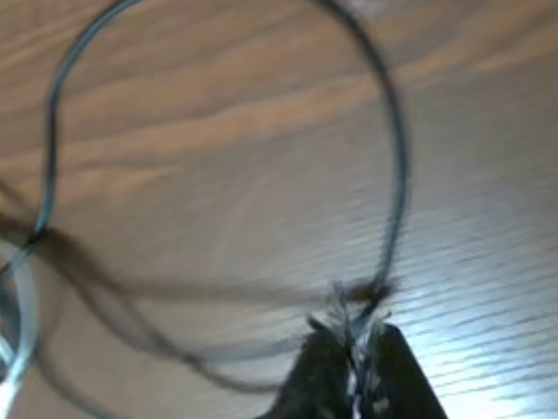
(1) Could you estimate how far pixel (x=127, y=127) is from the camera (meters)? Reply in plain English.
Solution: In camera coordinates, pixel (x=127, y=127) has a depth of 0.344 m.
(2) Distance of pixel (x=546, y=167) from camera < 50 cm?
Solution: yes
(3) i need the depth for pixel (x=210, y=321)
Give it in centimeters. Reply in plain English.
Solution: From where the picture was taken, pixel (x=210, y=321) is about 35.0 cm away.
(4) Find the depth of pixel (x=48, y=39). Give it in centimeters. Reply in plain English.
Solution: The depth of pixel (x=48, y=39) is 34.9 cm.
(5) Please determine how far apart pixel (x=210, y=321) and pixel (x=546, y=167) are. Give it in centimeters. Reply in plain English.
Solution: The direct distance between pixel (x=210, y=321) and pixel (x=546, y=167) works out to 17.5 cm.
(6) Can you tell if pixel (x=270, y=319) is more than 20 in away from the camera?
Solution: no
